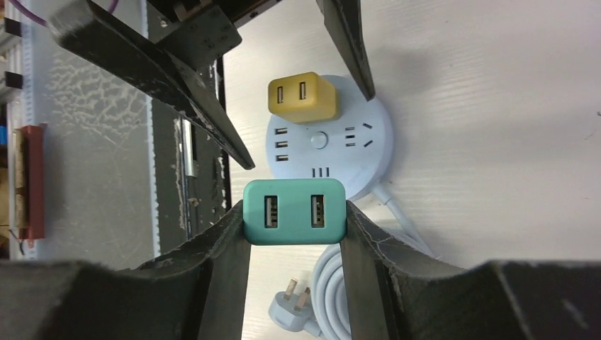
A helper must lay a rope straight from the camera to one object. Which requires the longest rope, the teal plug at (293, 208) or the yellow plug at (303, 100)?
The yellow plug
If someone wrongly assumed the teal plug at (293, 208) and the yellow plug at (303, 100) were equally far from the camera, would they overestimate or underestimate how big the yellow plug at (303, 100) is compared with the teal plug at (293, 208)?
Underestimate
